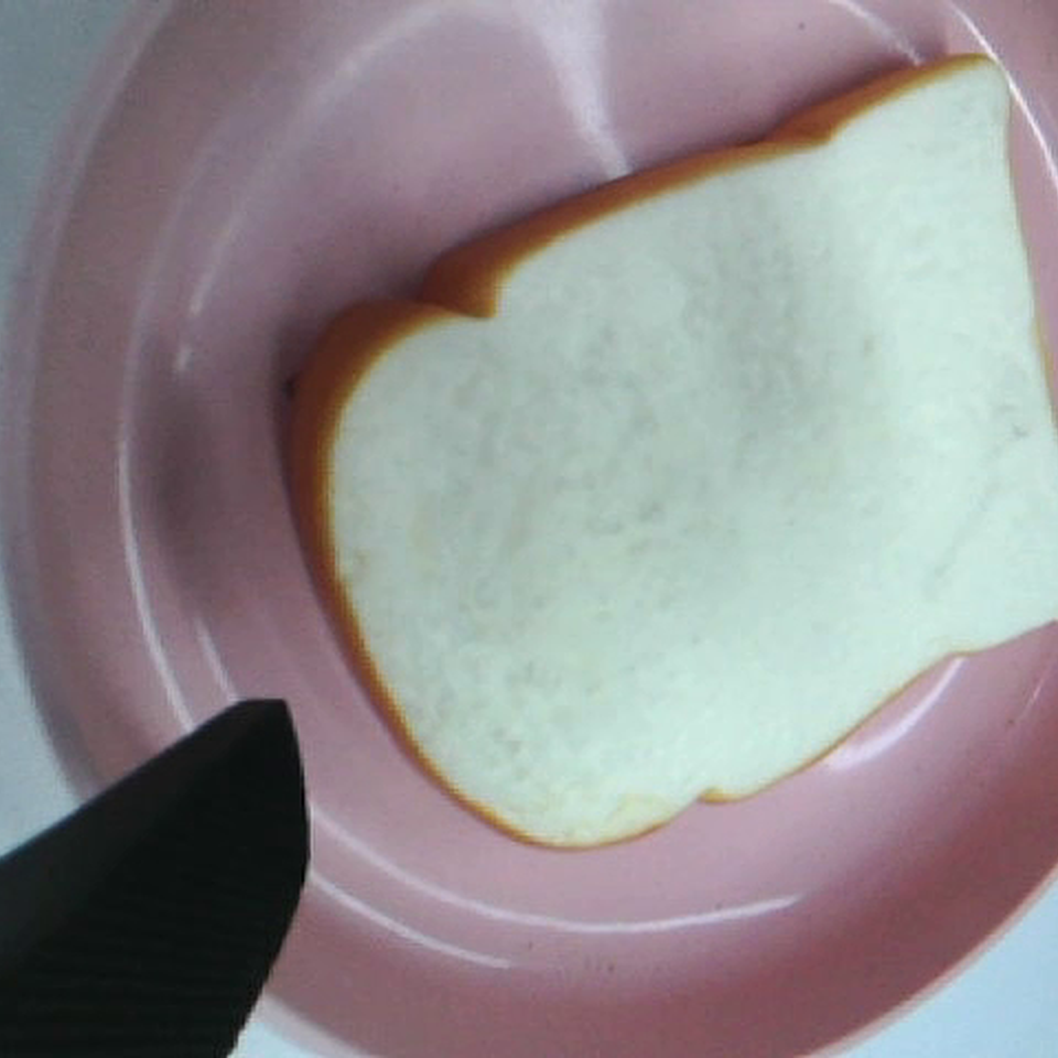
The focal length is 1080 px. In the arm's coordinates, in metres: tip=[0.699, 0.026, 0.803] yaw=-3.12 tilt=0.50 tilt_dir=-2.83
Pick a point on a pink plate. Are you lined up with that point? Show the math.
Pink plate: pixel (270, 164)
Where the gripper would land: (530, 630)
Gap right in the picture ≈ -0.030 m
Gap up in the picture ≈ 0.066 m
Picture right, in the arm's axes = (cos(yaw), sin(yaw)) = (cos(-3.12), sin(-3.12)) = (-1.000, -0.022)
Picture up, in the arm's axes = (-sin(yaw), cos(yaw)) = (0.022, -1.000)
Move = gap right × picture right + gap up × picture up = -0.030 × (-1.000, -0.022) + 0.066 × (0.022, -1.000) = (0.031, -0.065) m
Goal = tip + move = (0.699, 0.026) + (0.031, -0.065) = (0.730, -0.039) m
Length of the move = √(0.031² + (-0.065)²) = 0.072 m
Lined up (within 0.02 m)? 0.072 ≥ 0.02, so no
